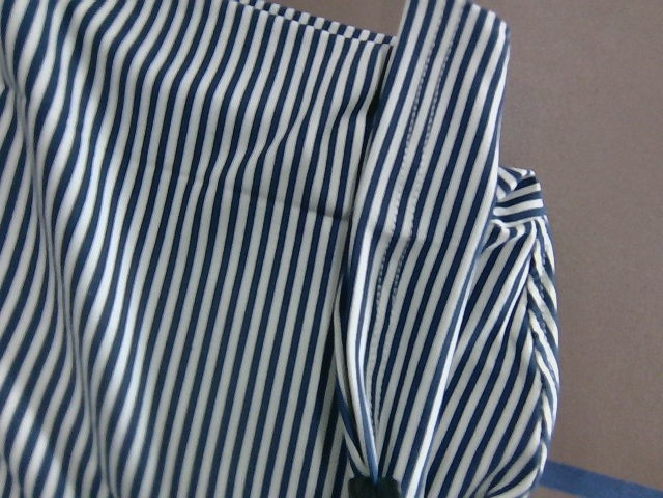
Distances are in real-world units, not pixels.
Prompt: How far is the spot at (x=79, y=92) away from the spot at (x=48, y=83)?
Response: 1.0 cm

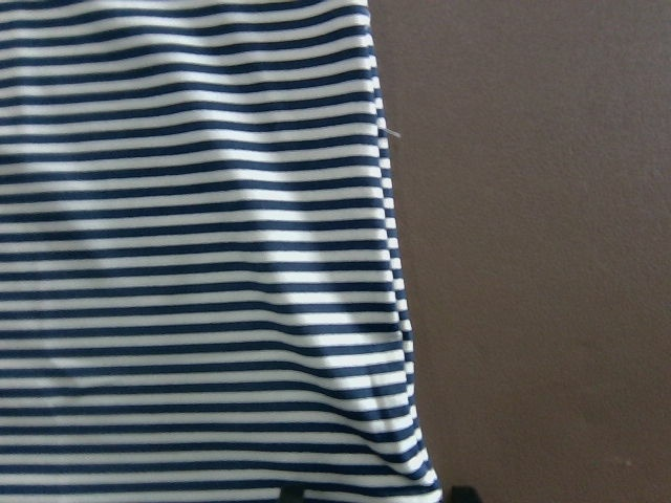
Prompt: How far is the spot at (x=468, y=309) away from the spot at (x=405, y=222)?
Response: 3.4 cm

